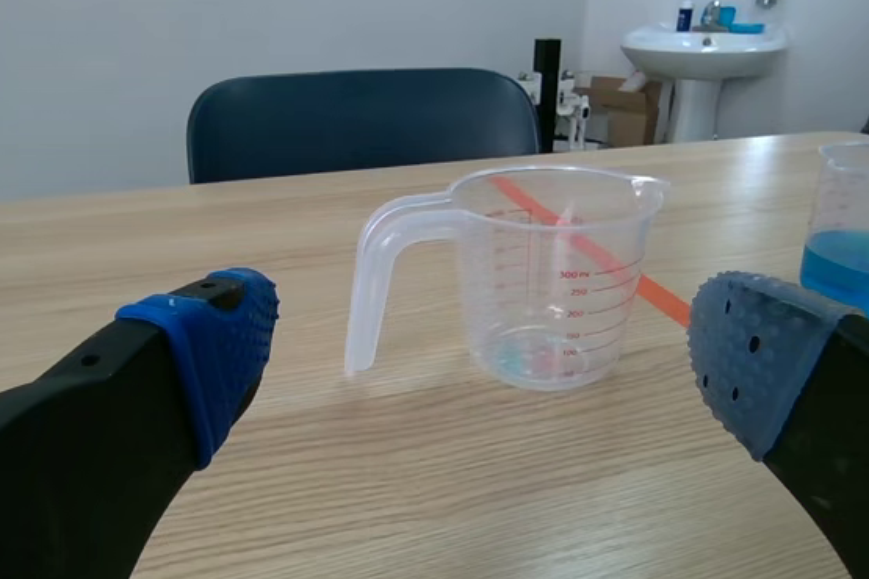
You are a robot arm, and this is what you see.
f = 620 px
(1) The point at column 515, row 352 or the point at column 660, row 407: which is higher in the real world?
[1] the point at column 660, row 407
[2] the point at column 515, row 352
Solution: 2
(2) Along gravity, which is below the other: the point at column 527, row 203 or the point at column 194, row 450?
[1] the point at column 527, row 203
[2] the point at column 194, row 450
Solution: 1
